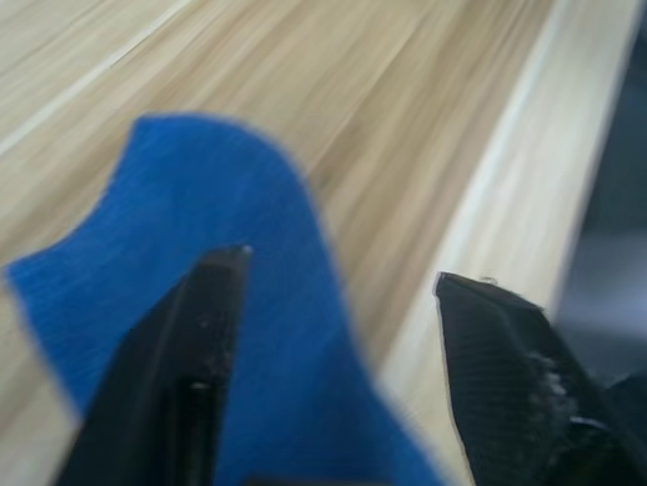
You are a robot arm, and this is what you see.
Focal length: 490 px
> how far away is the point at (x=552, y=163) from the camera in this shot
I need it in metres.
about 0.213 metres
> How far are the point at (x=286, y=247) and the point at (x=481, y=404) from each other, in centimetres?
about 7.3 centimetres
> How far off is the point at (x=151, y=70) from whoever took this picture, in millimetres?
about 179 millimetres
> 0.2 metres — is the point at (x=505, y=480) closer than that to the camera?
yes
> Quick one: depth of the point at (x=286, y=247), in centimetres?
about 13.8 centimetres
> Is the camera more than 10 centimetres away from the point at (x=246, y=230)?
yes
